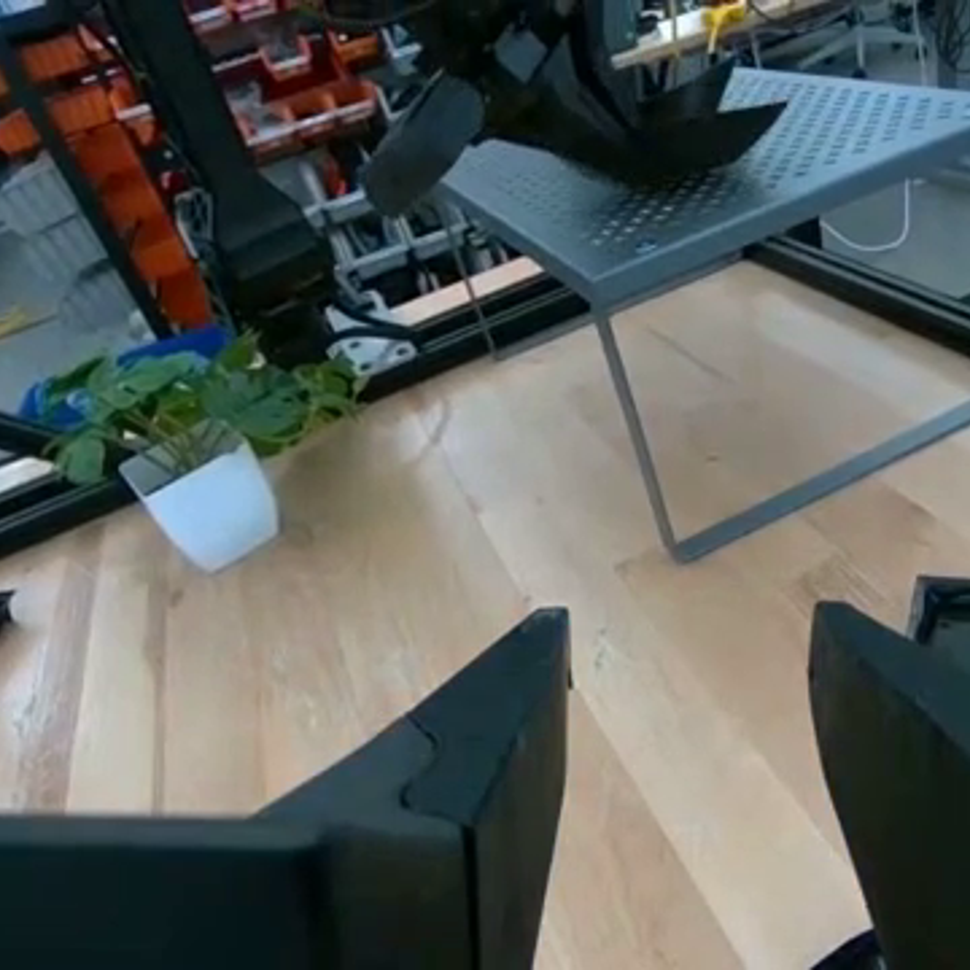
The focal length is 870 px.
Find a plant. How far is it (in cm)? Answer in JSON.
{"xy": [152, 402], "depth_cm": 48.4}
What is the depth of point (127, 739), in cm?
43.0
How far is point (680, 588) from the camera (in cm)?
42.1
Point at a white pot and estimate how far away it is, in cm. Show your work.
Position in the image: (211, 507)
Edge pixels: (158, 524), (259, 463)
Size in pixels = √((259 - 158)² + (524 - 463)²) = 118 px
Real size ≈ 6.6 cm
Depth = focal length · real size / size in pixels = 870 · 6.6 / 118 = 48.7 cm
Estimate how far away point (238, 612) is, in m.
0.495
